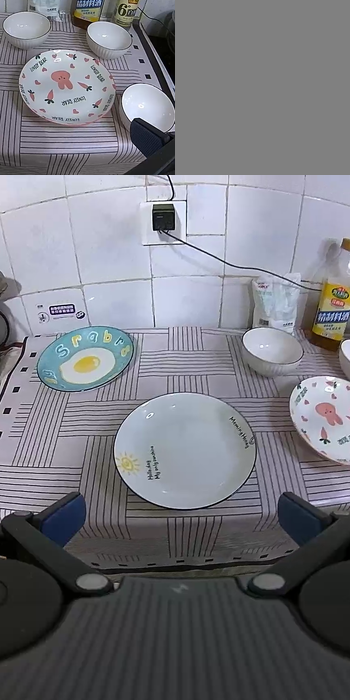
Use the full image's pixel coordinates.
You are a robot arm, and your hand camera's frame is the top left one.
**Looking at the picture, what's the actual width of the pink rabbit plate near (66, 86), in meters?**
0.199 m.

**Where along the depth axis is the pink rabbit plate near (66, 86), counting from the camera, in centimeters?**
46.2 cm.

